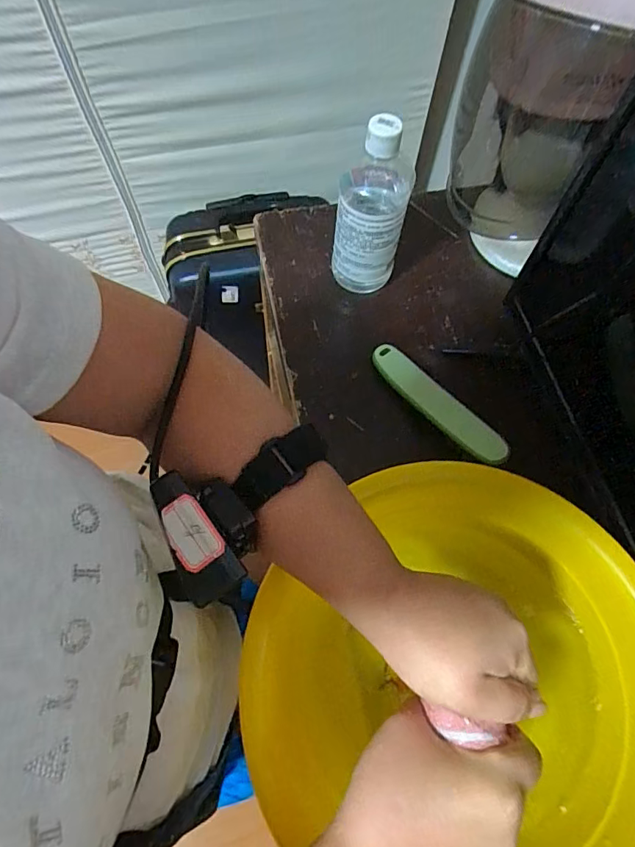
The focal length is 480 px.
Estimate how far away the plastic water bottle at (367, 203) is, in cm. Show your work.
Edge pixels: (393, 114), (350, 292)
True span ≈ 18.2 cm
Span in the image = √((393 - 350)² + (292 - 114)²) = 183 px
Distance = focal length × true span / span in the image = 480 × 18.2 / 183 = 47.7 cm
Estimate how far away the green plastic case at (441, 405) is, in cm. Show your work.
Edge pixels: (373, 351), (504, 462)
True span ≈ 16.6 cm
Span in the image = √((504 - 373)² + (462 - 351)²) = 172 px
Distance = focal length × true span / span in the image = 480 × 16.6 / 172 = 46.3 cm
